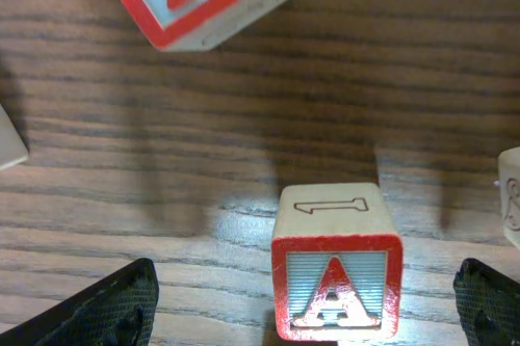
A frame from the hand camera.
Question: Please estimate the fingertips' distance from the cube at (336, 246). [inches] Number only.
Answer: 1.0

